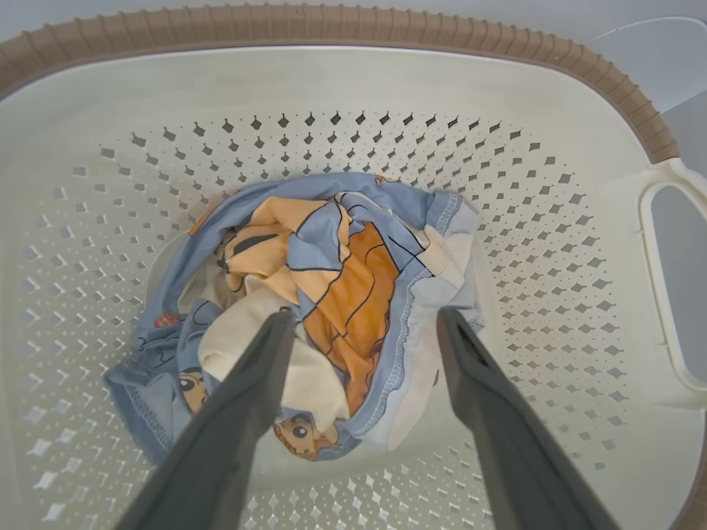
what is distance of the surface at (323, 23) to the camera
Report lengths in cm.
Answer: Roughly 12.3cm
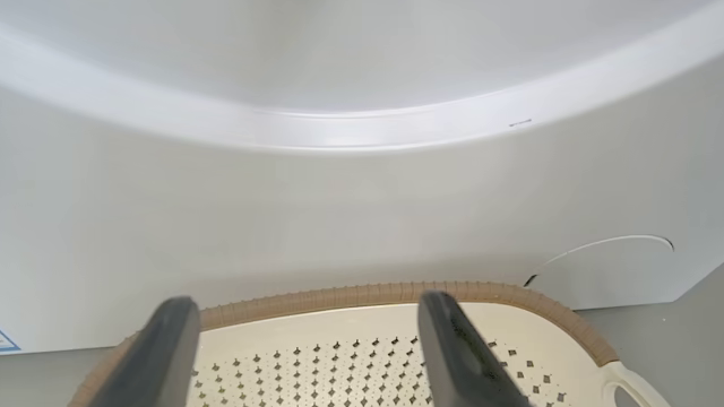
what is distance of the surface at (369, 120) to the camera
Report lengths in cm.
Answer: Roughly 25.8cm
